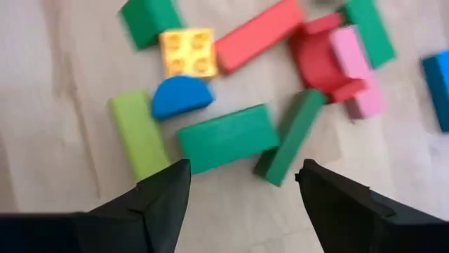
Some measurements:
Looking down the gripper's axis, the fingertips are behind the green block seen at 226,139 by 3.6 centimetres.
The horizontal offset in the image from the tool tip to the blue block seen at 183,95 is 3.7 centimetres to the left.
The gap from the gripper tips to the yellow studded square seen at 186,43 is around 9.2 centimetres.
For alignment with the green block seen at 226,139, the direction of travel is left.
